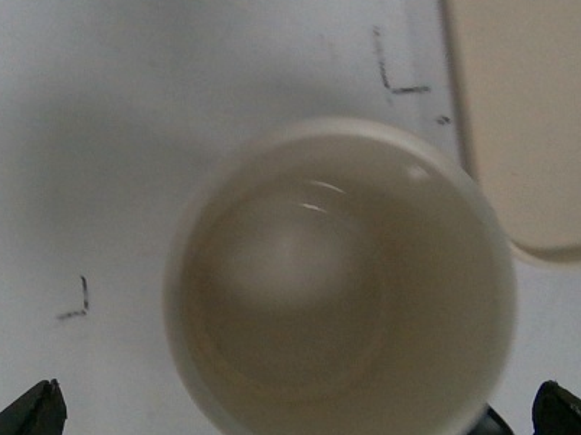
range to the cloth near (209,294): no cloth visible
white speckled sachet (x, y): not in this picture
empty mug position in the image: (338,291)
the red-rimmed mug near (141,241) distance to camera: can't see any red-rimmed mug
